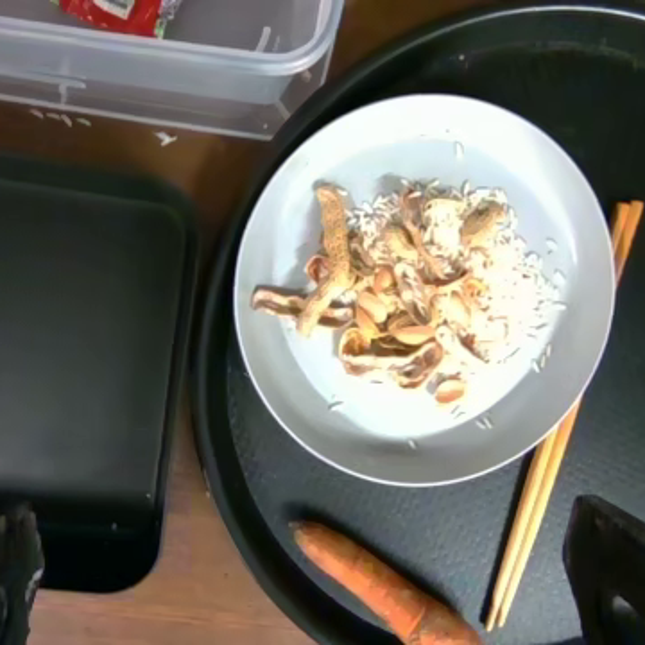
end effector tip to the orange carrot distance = 0.232 m
